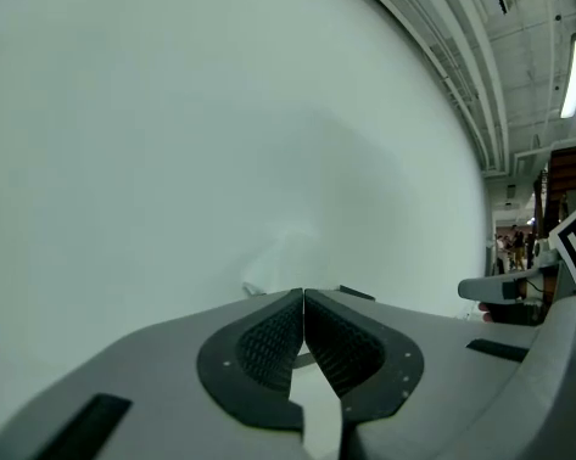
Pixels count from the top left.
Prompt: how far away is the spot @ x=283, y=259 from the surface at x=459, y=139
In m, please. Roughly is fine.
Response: 2.01 meters.

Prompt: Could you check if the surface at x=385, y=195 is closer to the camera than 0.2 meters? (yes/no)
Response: No.

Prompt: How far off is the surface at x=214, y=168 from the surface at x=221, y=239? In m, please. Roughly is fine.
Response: 0.10 meters.

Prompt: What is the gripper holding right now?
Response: It doesn't appear to be holding anything; its dark textured fingertips look empty.

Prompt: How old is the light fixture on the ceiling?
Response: I can't tell the light fixture's age from this photo.

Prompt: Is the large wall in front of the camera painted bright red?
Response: No, the wall is a pale, whitish colour.

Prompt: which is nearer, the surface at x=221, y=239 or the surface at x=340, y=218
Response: The surface at x=221, y=239.

